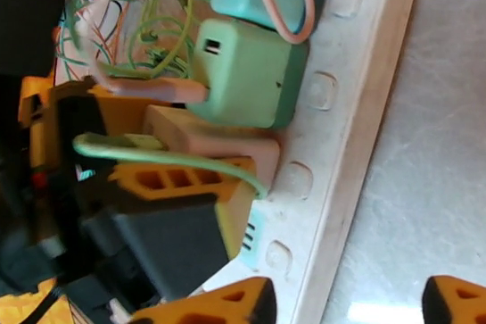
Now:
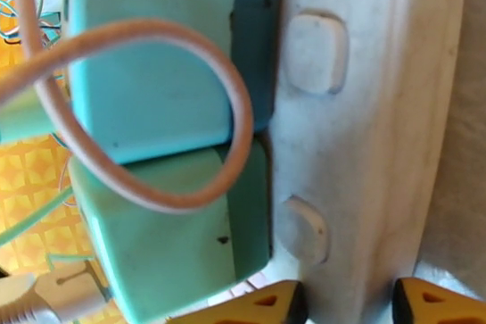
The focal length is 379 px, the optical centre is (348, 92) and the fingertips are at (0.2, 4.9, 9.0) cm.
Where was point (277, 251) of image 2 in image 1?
[298, 110]
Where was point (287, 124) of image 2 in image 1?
[323, 33]
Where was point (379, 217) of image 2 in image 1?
[365, 75]
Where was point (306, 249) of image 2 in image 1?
[322, 96]
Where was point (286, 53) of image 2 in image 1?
out of view
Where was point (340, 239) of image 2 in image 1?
[344, 86]
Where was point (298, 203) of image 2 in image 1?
[320, 73]
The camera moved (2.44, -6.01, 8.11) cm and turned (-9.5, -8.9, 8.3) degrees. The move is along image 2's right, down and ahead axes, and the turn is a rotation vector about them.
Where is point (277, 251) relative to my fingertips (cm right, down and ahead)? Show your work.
In image 1: (298, 110)
Lens distortion: small
With the camera's turn undone = (298, 110) rotated by (9.5, 8.9, -8.3) degrees = (356, 50)
Parallax in y = 50 − 251 = -201 px
Pixels from centre = 50 − 92 = -42 px
Depth = (focal length × move down − pixels from centre × move ahead) ÷ parallax = (379 × (-6.01) − (-42) × 8.11) ÷ (-201) = (-2277.79 − (-340.62)) ÷ (-201) = -1937.17 ÷ (-201) = 9.6 cm
Right of the camera ≈ -2.0 cm
Down from the camera ≈ 4.4 cm
Offset = (right, down, depth) − fingertips = (-2.0, 4.4, 9.6) − (0.2, 4.9, 9.0) = (-2.2, -0.5, 0.6) cm
Between the fingers? maybe
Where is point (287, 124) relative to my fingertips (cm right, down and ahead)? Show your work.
In image 1: (323, 33)
Lens distortion: small
With the camera's turn undone = (323, 33) rotated by (9.5, 8.9, -8.3) degrees = (369, -33)
Parallax in y = -33 − 124 = -157 px
Pixels from centre = -33 − 92 = -125 px
Depth = (focal length × move down − pixels from centre × move ahead) ÷ parallax = (379 × (-6.01) − (-125) × 8.11) ÷ (-157) = (-2277.79 − (-1013.75)) ÷ (-157) = -1264.04 ÷ (-157) = 8.1 cm
Right of the camera = (x − centre x) × depth ÷ focal length = (287 − 348) × 8.1 ÷ 379 = -1.3 cm
Down from the camera = (y − centre y) × depth ÷ focal length = (124 − 92) × 8.1 ÷ 379 = 0.7 cm
Offset = (right, down, depth) − fingertips = (-1.3, 0.7, 8.1) − (0.2, 4.9, 9.0) = (-1.5, -4.2, -0.9) cm
Between the fingers? no
